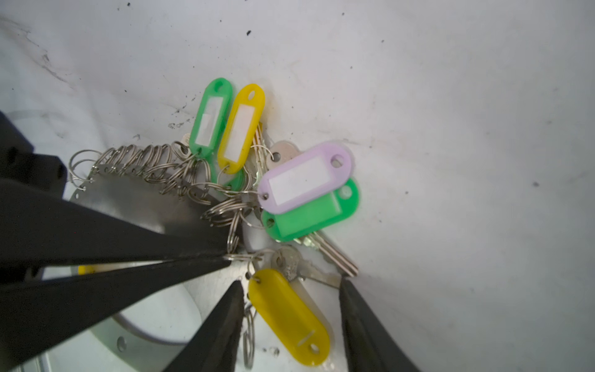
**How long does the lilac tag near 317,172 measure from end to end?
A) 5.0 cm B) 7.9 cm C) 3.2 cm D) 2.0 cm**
A) 5.0 cm

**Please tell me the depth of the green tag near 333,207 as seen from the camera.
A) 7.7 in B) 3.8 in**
B) 3.8 in

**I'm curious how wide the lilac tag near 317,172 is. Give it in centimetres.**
2.3 cm

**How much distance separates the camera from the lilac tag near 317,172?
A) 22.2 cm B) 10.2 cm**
B) 10.2 cm

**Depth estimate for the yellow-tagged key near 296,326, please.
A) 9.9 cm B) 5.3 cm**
A) 9.9 cm

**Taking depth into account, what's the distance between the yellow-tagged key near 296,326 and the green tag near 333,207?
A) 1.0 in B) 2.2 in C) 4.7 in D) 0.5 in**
B) 2.2 in

